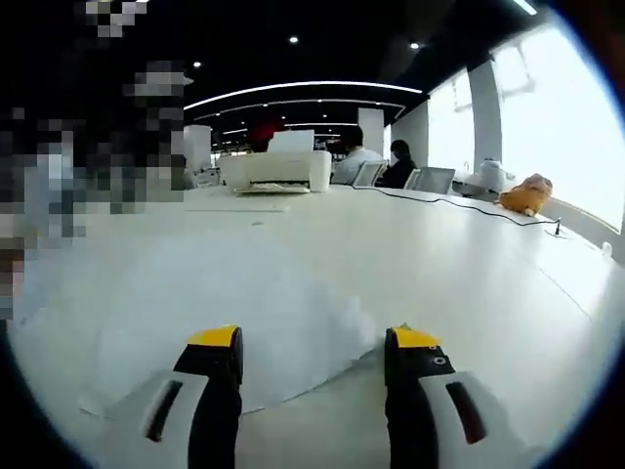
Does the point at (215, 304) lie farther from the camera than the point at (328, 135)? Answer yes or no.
No.
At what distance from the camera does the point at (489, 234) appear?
Around 12.2 in.
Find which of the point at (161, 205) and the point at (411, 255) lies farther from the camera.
The point at (161, 205).
